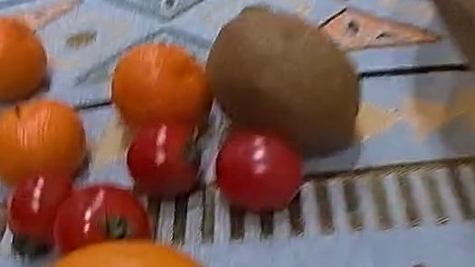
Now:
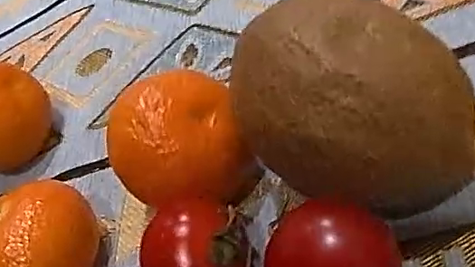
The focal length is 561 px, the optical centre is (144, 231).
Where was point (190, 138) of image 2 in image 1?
[175, 87]
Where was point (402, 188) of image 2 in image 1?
[308, 131]
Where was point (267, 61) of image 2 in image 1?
[238, 43]
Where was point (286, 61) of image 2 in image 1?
[251, 44]
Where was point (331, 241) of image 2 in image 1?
[263, 155]
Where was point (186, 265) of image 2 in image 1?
[161, 161]
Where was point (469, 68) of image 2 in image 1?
[361, 84]
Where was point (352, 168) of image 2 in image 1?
[280, 112]
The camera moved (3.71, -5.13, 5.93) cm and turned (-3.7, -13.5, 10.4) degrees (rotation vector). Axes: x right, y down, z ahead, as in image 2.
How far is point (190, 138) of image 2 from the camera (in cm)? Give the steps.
Same point in image 1: (175, 87)
Lens distortion: small
Corrected for the turn = (175, 87) rotated by (3.7, 13.5, -10.4) degrees = (281, 26)
Shift in y = 26 - 138 = -112 px
Pixels from centre = 26 - 231 = -205 px
Depth = (focal length · move down - pixels from centre · move ahead) / shift = (561 · (-5.13) - (-205) · 5.93) / (-112) = (-2877.93 - (-1215.65)) / (-112) = -1662.28 / (-112) = 14.8 cm
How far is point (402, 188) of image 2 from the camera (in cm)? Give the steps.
Same point in image 1: (308, 131)
Lens distortion: too large to triangulate
Estimated depth ≈ 10.9 cm
